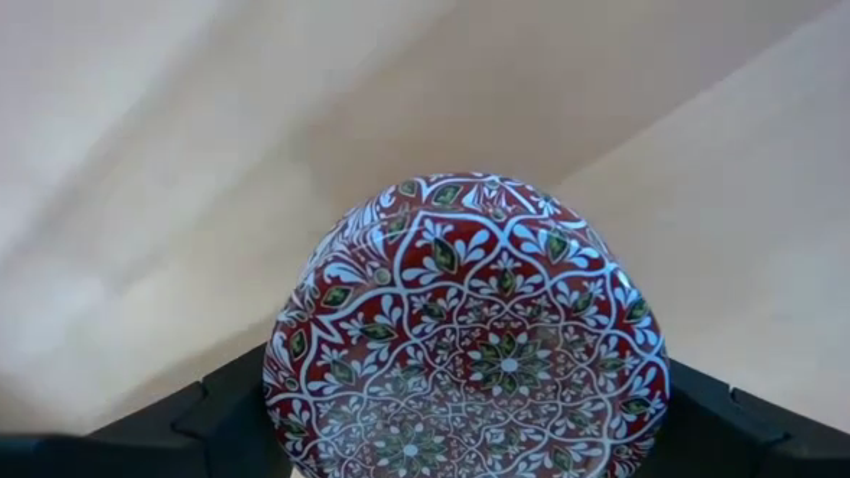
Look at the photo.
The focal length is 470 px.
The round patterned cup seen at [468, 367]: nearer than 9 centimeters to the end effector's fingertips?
Yes.
